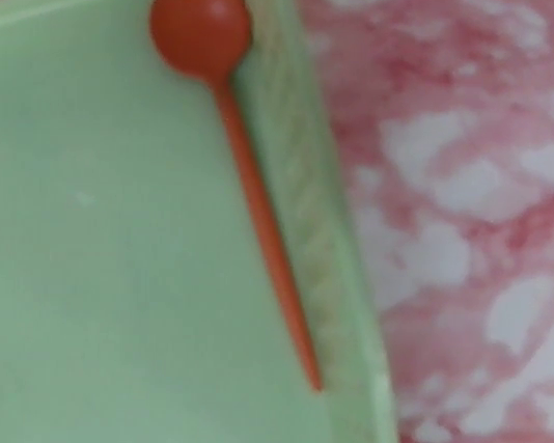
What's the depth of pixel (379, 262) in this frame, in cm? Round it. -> 28 cm
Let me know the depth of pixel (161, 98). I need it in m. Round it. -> 0.28 m
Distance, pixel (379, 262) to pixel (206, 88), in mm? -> 100 mm
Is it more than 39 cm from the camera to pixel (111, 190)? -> No
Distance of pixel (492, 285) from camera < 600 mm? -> Yes
